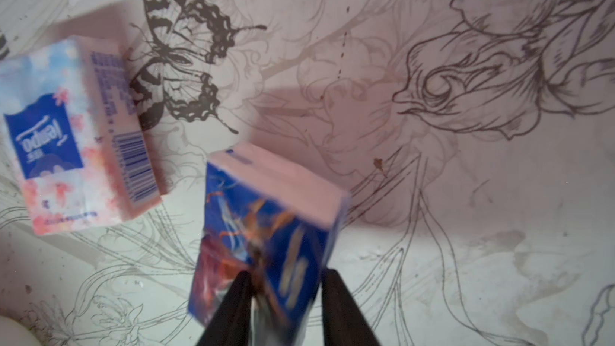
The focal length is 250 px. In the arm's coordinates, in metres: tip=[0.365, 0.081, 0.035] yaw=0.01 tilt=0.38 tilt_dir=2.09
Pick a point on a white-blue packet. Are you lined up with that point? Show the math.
White-blue packet: pixel (67, 140)
Where the gripper would land: (299, 247)
Offset right in the image ≈ -0.092 m
Offset up in the image ≈ 0.050 m
Image right, in the arm's axes = (cos(yaw), sin(yaw)) = (cos(0.01), sin(0.01)) = (1.000, 0.010)
Image up, in the arm's axes = (-sin(yaw), cos(yaw)) = (-0.010, 1.000)
Move = offset right × image right + offset up × image up = -0.092 × (1.000, 0.010) + 0.050 × (-0.010, 1.000) = (-0.092, 0.049) m
New position = tip + move = (0.365, 0.081) + (-0.092, 0.049) = (0.273, 0.130) m
Distance to move = √((-0.092)² + 0.049²) = 0.104 m
Lined up (within 0.02 m)? 0.104 ≥ 0.02, so no
